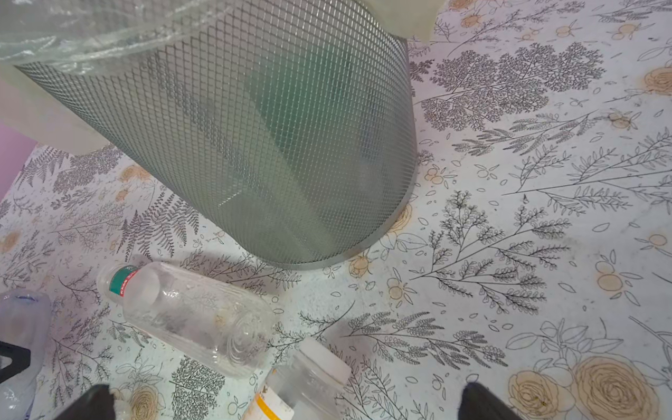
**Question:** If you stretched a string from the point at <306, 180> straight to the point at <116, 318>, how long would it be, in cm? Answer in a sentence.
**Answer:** A straight line from the point at <306, 180> to the point at <116, 318> would be 30.7 centimetres long.

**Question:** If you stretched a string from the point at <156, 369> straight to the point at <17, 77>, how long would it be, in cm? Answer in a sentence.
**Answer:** A straight line from the point at <156, 369> to the point at <17, 77> would be 28.1 centimetres long.

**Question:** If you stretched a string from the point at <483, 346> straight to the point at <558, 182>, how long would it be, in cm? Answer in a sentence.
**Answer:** A straight line from the point at <483, 346> to the point at <558, 182> would be 14.1 centimetres long.

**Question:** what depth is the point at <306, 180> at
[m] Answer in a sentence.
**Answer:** The distance from the camera to the point at <306, 180> is 0.232 metres.

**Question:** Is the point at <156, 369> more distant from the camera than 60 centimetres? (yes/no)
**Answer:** No

